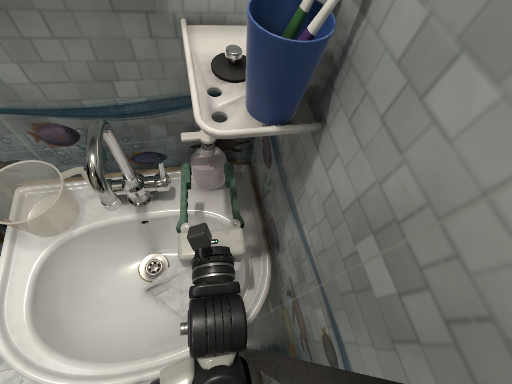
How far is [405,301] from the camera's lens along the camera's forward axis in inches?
7.93

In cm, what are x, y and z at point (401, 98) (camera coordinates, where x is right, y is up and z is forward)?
(9.8, 6.3, 18.1)

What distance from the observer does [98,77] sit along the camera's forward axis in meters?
0.399

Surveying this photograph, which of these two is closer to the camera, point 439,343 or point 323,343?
point 439,343

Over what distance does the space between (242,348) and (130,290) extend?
0.389 meters

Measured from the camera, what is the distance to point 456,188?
15.1 centimetres

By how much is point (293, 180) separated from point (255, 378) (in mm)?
1196

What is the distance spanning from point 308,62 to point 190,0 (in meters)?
0.213

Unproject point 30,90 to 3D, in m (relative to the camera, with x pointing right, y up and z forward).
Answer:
(-0.329, 0.148, 0.394)

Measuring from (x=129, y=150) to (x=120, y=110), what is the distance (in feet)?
0.362

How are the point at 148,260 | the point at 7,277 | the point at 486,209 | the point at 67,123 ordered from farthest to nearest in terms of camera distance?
1. the point at 148,260
2. the point at 7,277
3. the point at 67,123
4. the point at 486,209

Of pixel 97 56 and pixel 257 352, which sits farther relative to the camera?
pixel 257 352

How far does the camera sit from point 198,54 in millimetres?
333

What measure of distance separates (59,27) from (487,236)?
0.466 meters

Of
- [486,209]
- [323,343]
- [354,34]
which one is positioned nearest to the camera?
[486,209]

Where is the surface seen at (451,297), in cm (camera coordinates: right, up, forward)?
(11.8, -6.4, 16.3)

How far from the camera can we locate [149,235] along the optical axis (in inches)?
25.39

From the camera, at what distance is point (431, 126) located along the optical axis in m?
0.162

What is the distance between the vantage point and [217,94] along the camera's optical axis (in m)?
0.473

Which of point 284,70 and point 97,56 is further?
point 97,56

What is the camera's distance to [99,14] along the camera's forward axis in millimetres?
328

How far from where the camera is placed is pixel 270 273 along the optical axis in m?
0.552

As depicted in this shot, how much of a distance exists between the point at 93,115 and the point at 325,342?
502 millimetres
